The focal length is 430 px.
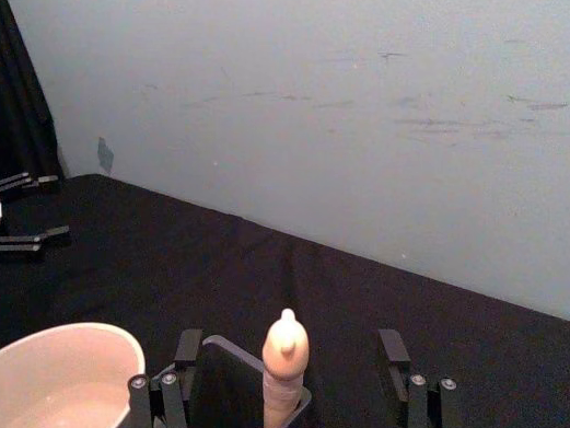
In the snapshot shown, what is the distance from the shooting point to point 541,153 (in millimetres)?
342

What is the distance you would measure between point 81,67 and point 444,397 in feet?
2.624

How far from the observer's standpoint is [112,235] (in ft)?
1.989

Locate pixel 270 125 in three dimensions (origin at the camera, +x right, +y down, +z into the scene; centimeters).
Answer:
(-1.7, -10.6, 51.3)

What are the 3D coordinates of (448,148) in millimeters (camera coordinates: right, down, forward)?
(146, -59, 389)

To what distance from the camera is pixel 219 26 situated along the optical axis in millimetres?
501

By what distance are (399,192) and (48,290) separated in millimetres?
416

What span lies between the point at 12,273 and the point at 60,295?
10.7cm

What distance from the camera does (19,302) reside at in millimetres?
485

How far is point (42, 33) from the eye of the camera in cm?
78.8

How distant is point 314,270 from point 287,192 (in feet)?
0.382

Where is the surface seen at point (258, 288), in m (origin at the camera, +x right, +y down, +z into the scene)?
(-0.028, 0.079, 0.462)

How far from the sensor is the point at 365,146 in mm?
442

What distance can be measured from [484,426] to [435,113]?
0.249 metres

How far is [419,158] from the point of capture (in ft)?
1.347

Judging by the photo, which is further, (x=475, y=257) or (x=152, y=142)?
(x=152, y=142)

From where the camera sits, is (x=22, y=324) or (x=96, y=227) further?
(x=96, y=227)

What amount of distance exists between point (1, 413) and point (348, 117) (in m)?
0.381

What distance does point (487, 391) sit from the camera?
1.068 ft

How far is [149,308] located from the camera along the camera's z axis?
1.493ft

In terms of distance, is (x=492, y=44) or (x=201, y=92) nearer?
(x=492, y=44)

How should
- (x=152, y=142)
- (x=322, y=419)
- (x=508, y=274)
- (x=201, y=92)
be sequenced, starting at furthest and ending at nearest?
(x=152, y=142) → (x=201, y=92) → (x=508, y=274) → (x=322, y=419)

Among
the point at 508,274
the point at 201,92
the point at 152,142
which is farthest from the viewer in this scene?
the point at 152,142
